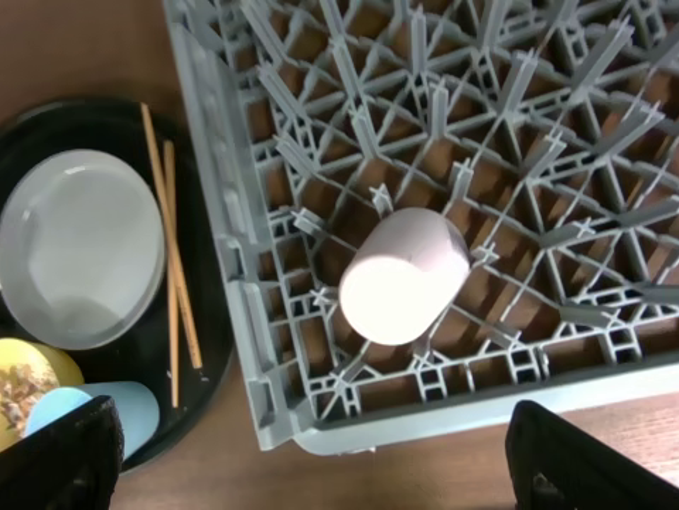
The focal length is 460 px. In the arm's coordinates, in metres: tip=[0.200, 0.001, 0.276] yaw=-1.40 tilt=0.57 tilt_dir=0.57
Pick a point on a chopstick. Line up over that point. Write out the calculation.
Chopstick: pixel (177, 276)
Going straight down, the gripper lands at: (383, 341)
Error right in the picture ≈ -0.188 m
Error up in the picture ≈ 0.042 m
Picture right, in the arm's axes = (cos(yaw), sin(yaw)) = (cos(-1.40), sin(-1.40)) = (0.170, -0.985)
Picture up, in the arm's axes = (-sin(yaw), cos(yaw)) = (0.985, 0.170)
Move = error right × picture right + error up × picture up = -0.188 × (0.170, -0.985) + 0.042 × (0.985, 0.170) = (0.009, 0.192) m
Goal = tip + move = (0.200, 0.001) + (0.009, 0.192) = (0.209, 0.193) m
Distance to move = √(0.009² + 0.192²) = 0.192 m
Already lined up (within 0.02 m)? 0.192 ≥ 0.02, so no
